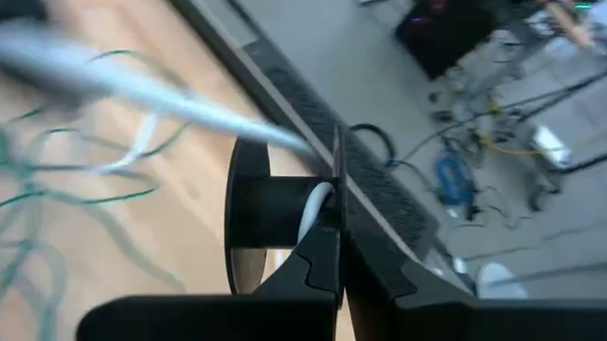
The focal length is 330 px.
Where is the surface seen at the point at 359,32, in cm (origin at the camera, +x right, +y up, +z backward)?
(35.8, 87.3, -204.7)

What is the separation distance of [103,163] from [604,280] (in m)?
3.081

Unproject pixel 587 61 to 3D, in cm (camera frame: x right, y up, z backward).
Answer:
(277.7, 106.4, -309.7)

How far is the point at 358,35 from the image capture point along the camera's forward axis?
2.029 meters

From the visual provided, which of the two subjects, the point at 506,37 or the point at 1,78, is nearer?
the point at 1,78

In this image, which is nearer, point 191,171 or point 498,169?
point 191,171

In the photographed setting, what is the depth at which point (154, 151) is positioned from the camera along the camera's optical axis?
1.025 ft

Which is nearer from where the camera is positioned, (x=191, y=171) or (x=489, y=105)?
(x=191, y=171)

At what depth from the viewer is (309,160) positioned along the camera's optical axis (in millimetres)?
389

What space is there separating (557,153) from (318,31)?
1862mm

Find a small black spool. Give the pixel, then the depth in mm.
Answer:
(273, 214), 117 mm

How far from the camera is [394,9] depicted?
2.432 m

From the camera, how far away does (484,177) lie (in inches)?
79.89

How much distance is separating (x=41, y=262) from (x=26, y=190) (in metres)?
0.057

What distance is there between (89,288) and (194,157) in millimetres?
142

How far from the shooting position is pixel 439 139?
196.2 centimetres

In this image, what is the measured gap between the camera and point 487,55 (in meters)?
2.223

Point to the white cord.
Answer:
[313,205]

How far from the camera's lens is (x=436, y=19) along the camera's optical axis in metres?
2.057
